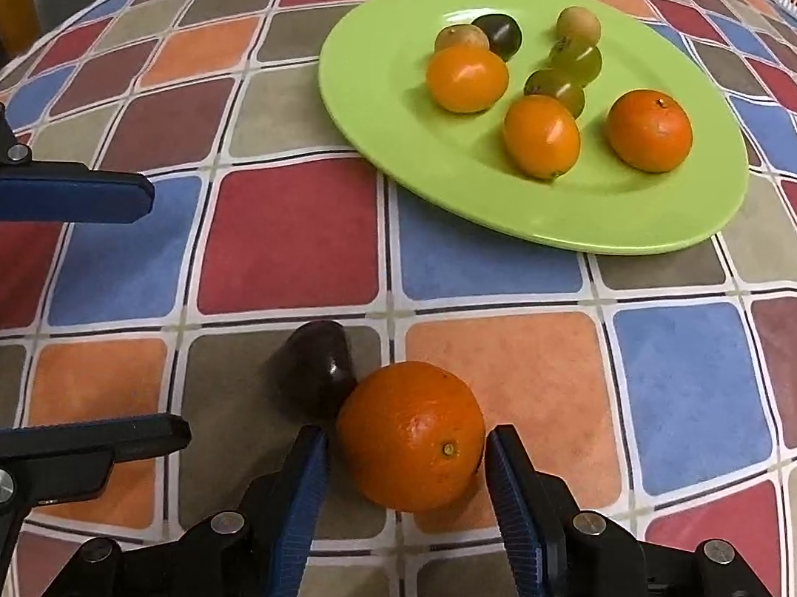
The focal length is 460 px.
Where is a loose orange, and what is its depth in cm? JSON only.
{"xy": [410, 436], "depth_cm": 10.5}
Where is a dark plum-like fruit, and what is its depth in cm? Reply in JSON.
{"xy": [318, 365], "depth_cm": 12.4}
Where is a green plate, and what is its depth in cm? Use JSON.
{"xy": [400, 151], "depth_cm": 16.4}
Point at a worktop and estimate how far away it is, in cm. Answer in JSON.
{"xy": [290, 241], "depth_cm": 16.6}
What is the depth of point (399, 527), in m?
0.125
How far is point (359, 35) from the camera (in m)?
0.201
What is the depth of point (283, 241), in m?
0.166
